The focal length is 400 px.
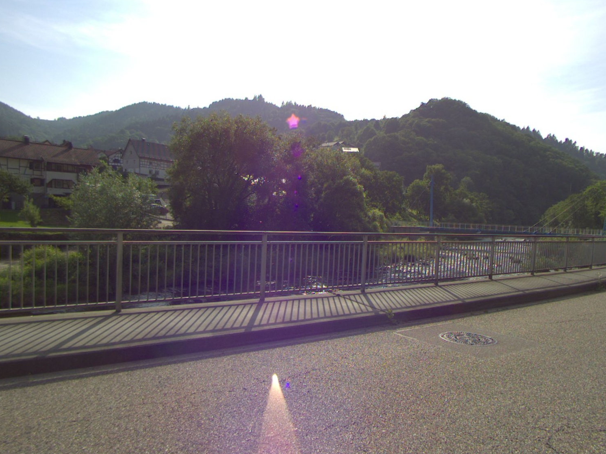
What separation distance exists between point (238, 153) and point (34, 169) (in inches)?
1540

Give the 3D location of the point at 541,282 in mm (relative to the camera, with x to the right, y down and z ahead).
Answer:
(6120, 1373, 10424)

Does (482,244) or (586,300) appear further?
(482,244)

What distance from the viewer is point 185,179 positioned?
160 feet

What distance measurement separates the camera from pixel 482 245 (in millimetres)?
11012

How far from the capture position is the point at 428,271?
32.0 feet

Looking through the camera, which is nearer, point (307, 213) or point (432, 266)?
point (432, 266)

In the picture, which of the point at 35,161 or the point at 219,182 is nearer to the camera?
the point at 219,182

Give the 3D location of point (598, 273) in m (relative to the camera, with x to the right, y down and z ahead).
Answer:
(9.41, 1.41, 12.97)

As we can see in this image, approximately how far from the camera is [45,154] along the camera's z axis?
63.5 meters

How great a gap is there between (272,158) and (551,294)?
123 feet

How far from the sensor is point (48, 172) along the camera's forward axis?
62.3 meters

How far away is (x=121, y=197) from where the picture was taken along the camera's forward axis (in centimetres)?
3116

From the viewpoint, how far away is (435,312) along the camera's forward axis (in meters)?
7.51

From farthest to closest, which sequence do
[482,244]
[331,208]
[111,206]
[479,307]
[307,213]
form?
[307,213], [331,208], [111,206], [482,244], [479,307]

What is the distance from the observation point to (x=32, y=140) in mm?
65056

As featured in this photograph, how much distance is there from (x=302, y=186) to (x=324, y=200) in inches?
189

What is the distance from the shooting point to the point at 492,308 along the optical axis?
791 cm

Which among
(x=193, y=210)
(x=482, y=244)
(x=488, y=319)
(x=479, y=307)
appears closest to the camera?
(x=488, y=319)

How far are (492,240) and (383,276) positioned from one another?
4.32m

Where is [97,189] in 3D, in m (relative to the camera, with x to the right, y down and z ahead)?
(-15.55, -2.76, 29.87)

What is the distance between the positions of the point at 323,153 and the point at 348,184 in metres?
8.46

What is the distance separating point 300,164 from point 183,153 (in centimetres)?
1464
